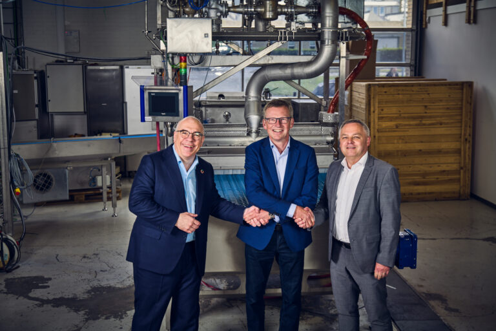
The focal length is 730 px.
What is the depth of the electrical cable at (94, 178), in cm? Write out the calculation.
Edges: (95, 166), (93, 187)
Physical span ~ 29.5 cm
Span in the image = sqrt((95 - 93)**2 + (187 - 166)**2) = 21 px
Depth = focal length * physical span / span in the image = 730 * 29.5 / 21 = 1025.5 cm
